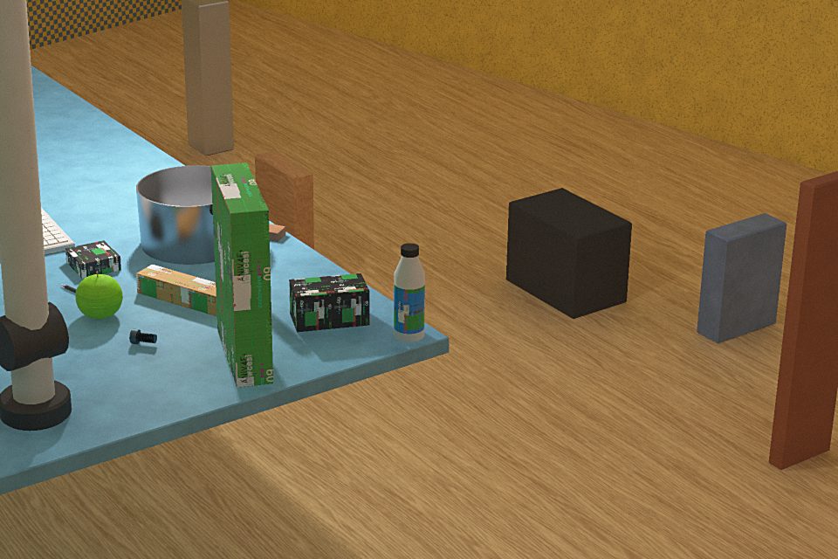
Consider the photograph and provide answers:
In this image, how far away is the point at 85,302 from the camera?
292.3cm

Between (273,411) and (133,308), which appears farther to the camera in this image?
(273,411)

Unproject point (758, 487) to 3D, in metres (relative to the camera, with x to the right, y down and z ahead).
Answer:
(0.773, 0.474, 3.978)

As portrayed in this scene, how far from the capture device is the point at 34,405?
2621mm

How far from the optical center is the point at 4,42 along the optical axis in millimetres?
2373

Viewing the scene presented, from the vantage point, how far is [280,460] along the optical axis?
4.059 m

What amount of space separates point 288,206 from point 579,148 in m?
1.715

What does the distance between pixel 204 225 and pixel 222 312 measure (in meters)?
0.339

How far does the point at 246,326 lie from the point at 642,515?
1.458 m

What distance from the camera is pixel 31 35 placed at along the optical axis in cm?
679.4

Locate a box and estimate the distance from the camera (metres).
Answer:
(177, 288), 3.000 metres

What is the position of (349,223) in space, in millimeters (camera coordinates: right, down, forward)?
(-211, -171, 5315)

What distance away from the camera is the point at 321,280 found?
9.696 ft

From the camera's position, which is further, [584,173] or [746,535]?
[584,173]

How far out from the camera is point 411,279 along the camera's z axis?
2852 mm

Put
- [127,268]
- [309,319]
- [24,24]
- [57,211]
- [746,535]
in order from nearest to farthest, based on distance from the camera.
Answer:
1. [24,24]
2. [309,319]
3. [127,268]
4. [57,211]
5. [746,535]

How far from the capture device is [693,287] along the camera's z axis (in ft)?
16.179

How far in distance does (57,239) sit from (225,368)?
585 millimetres
